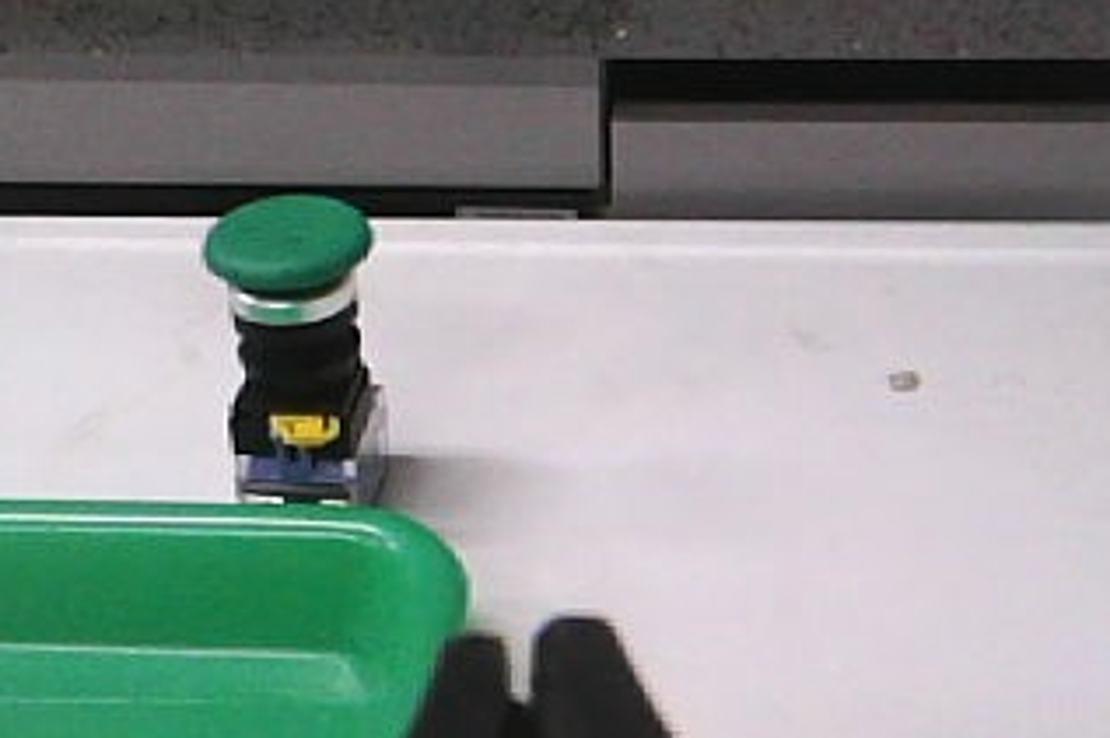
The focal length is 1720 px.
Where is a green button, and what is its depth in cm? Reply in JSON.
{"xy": [292, 243], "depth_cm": 38.4}
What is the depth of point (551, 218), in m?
0.564
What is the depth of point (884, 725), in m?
0.354
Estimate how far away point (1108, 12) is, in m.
0.495
